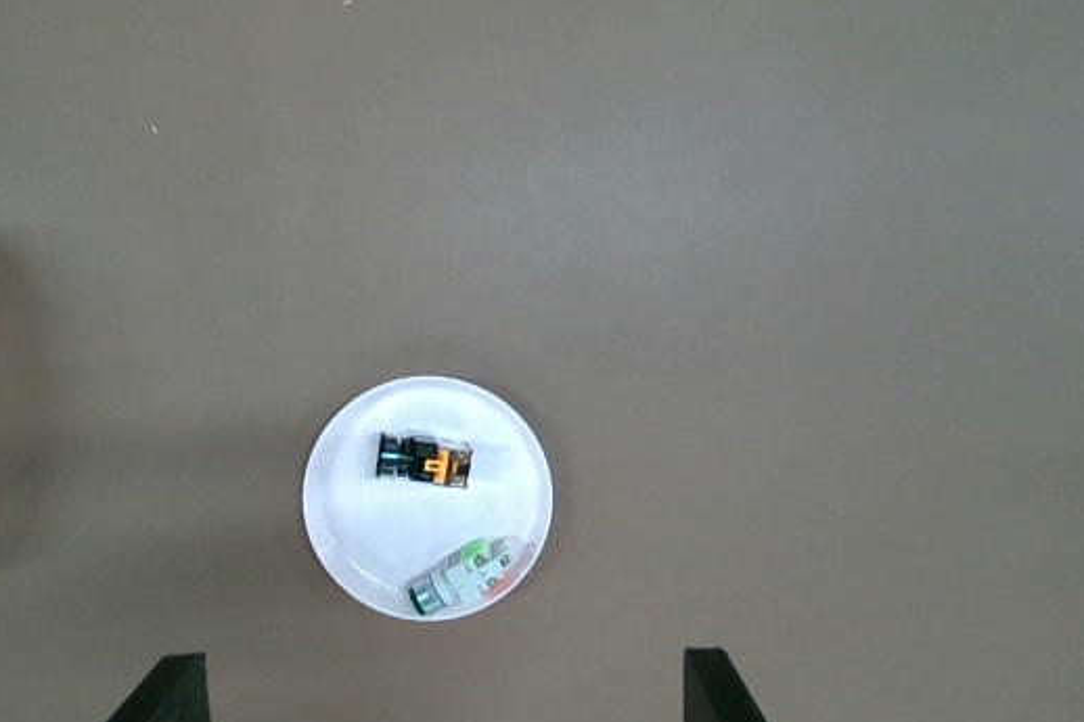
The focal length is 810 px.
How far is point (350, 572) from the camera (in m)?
0.611
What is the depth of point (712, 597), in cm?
63.2
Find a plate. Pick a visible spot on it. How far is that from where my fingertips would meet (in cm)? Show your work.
Where the fingertips would meet: pixel (445, 666), depth ≈ 16.4 cm
Plate: pixel (384, 530), depth ≈ 61.6 cm
Ahead = object depth - fingertip depth = 61.6 - 16.4 = 45.2 cm
Right of the fingertips ≈ -7.6 cm
Down from the fingertips ≈ 6.1 cm
Straight-line distance = sqrt(ahead^2 + right^2 + down^2) = sqrt(45.2^2 + (-7.6)^2 + 6.1^2) = 46.2 cm
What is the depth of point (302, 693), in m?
0.628
